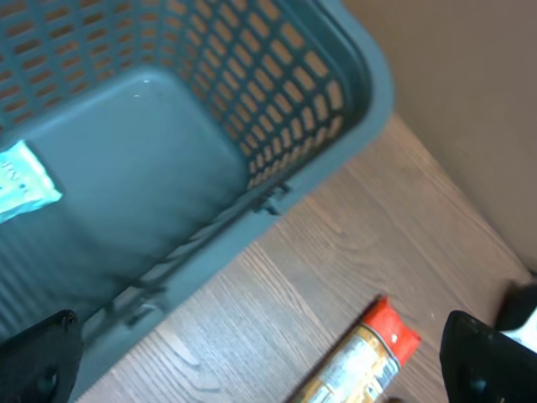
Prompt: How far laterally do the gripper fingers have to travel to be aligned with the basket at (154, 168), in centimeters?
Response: 13.1 cm to the left.

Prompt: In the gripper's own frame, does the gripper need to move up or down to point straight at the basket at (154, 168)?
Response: Down.

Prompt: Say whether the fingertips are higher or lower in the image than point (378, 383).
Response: Higher.

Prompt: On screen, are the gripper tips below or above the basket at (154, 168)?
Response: Below.

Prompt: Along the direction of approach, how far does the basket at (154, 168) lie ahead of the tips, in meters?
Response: 0.374 m.

